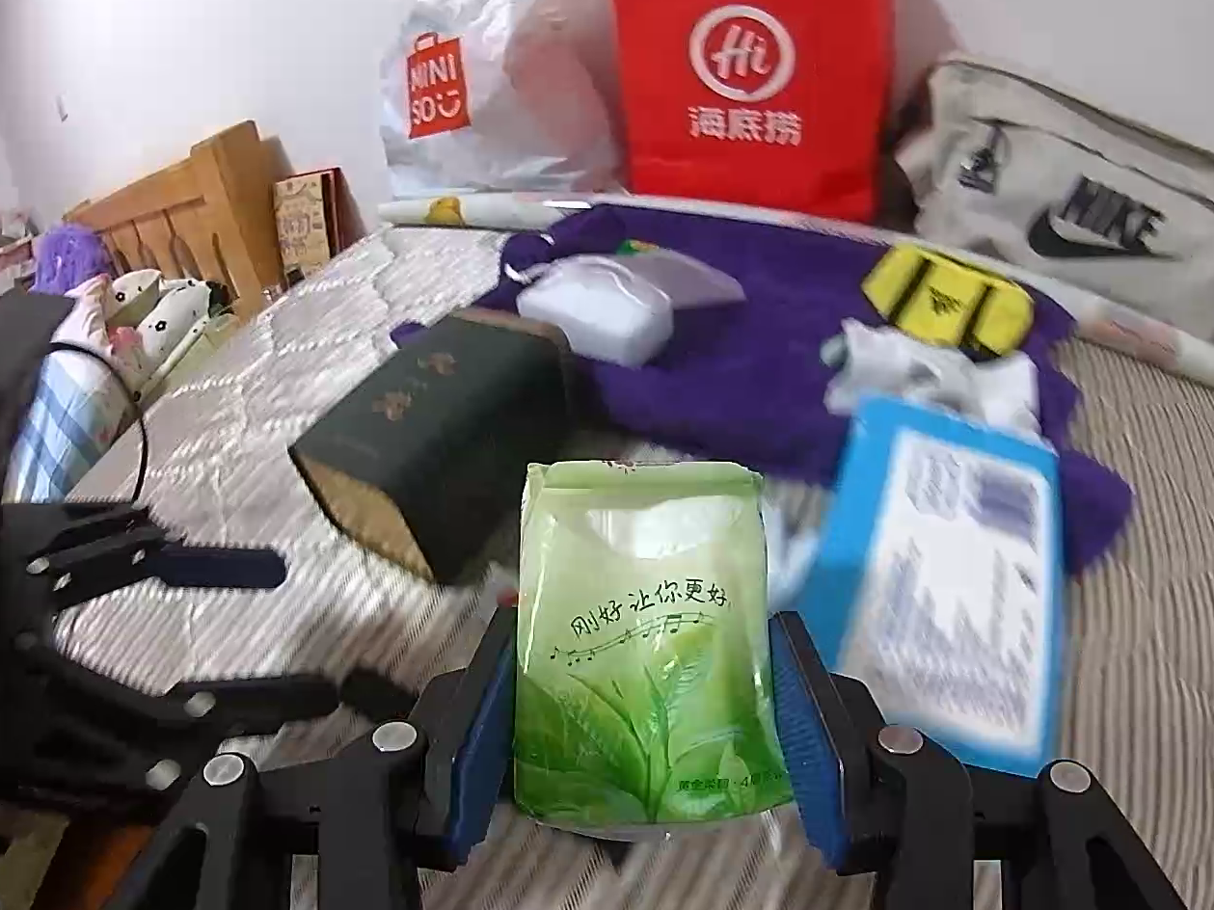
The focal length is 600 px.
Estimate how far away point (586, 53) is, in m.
0.457
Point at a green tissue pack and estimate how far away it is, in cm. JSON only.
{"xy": [643, 636], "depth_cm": 10.6}
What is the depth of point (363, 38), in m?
0.577
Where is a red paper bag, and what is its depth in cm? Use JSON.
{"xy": [756, 36], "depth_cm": 37.1}
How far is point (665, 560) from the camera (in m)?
0.115
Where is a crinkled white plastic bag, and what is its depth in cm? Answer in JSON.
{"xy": [493, 101], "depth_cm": 43.0}
